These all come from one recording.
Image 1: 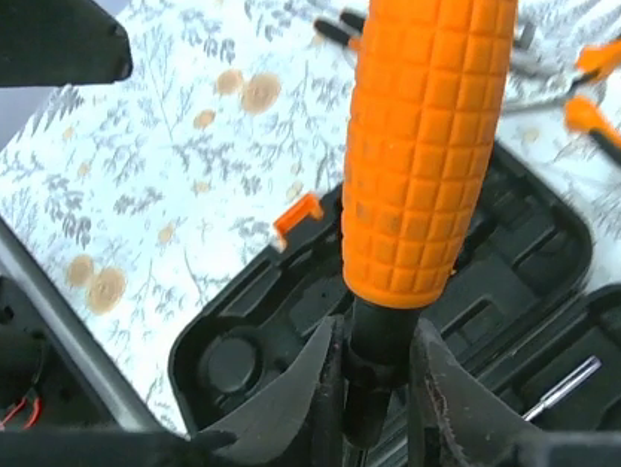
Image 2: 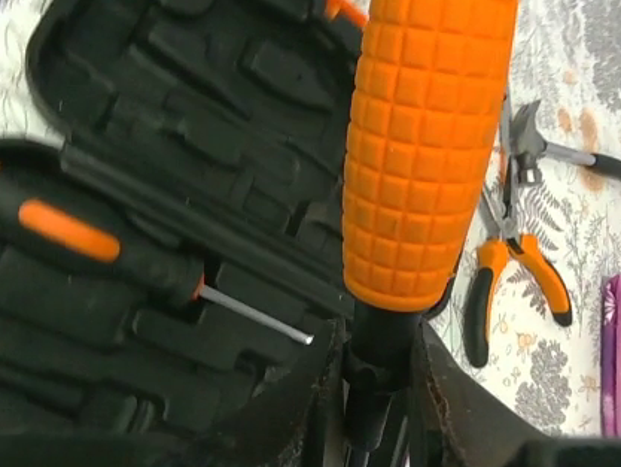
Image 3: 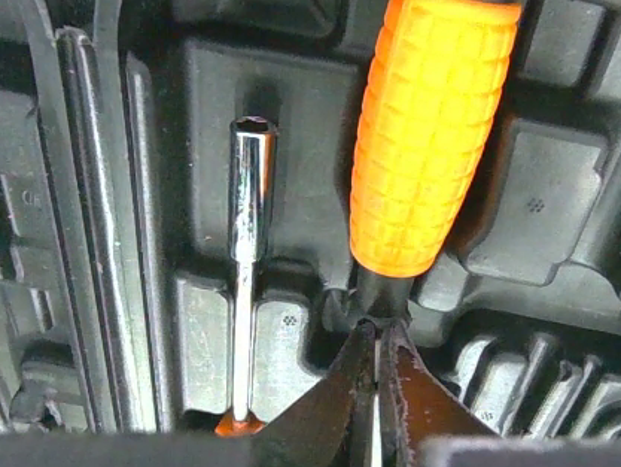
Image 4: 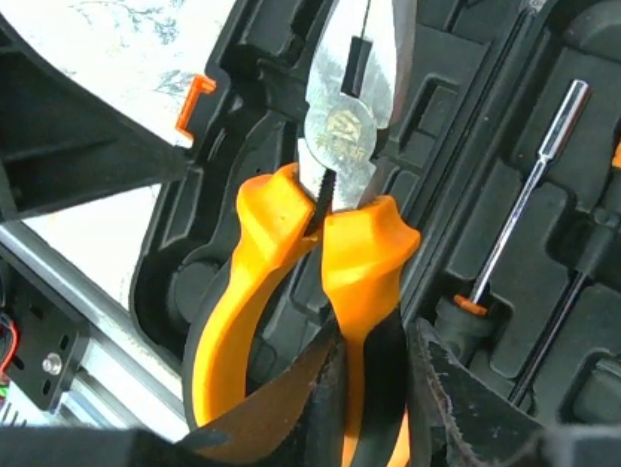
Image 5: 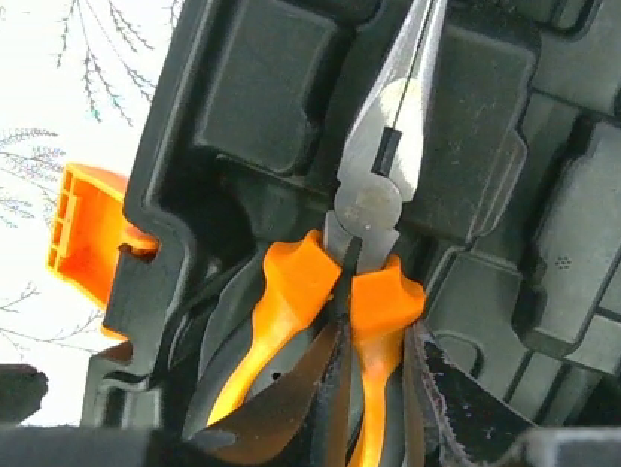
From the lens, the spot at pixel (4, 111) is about nineteen centimetres away.
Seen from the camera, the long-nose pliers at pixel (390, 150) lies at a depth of thirteen centimetres.
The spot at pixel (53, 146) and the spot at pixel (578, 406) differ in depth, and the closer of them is the spot at pixel (578, 406).
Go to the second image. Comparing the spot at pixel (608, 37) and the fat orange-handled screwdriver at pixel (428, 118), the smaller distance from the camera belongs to the fat orange-handled screwdriver at pixel (428, 118).
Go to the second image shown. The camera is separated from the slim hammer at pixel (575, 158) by fifty centimetres.
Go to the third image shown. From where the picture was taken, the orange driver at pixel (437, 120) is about ten centimetres away.
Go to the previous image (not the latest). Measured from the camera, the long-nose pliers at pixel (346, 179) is twelve centimetres away.
